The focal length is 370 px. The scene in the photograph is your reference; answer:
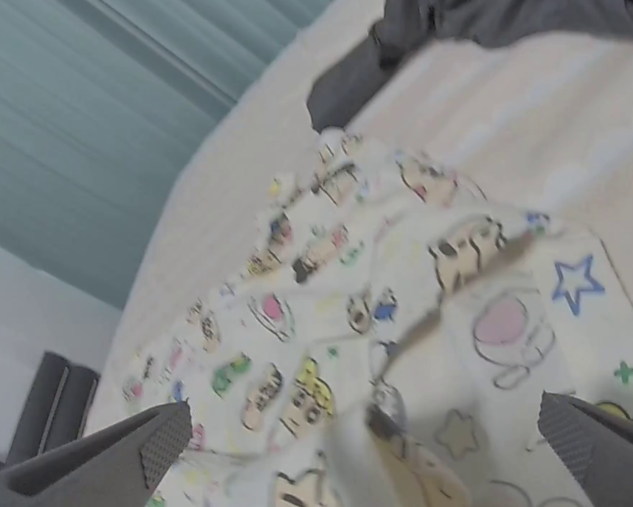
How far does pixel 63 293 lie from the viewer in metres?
2.176

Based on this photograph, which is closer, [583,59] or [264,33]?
[583,59]

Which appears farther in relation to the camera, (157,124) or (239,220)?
(157,124)

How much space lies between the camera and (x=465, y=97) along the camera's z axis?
246mm

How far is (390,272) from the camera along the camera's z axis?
19.8 centimetres

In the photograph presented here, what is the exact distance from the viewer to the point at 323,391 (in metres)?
0.207

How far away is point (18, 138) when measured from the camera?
5.053 ft

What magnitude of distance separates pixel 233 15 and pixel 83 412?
6.938 ft

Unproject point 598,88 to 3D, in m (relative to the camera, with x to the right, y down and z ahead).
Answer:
(0.158, -0.091, 0.160)

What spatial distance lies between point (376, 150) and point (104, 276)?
242.9cm

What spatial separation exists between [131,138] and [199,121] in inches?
14.24

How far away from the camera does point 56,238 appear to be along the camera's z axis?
199.0cm

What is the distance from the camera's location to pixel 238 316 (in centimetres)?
35.2

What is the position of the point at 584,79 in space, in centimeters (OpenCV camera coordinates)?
(15.8, -10.2, 17.0)

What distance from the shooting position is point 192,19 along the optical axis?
4.170 ft

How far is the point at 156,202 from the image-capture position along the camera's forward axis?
6.246 feet

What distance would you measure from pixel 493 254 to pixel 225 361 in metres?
0.269

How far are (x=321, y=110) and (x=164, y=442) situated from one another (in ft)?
1.238

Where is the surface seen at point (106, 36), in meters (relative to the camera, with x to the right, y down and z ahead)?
(-0.895, -0.873, 1.283)

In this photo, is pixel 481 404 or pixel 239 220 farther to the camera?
pixel 239 220

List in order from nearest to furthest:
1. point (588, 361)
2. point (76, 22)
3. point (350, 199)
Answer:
1. point (588, 361)
2. point (350, 199)
3. point (76, 22)

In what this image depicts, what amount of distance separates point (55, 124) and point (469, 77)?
193.8 cm

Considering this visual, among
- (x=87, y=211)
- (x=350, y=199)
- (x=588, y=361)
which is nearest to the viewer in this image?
(x=588, y=361)
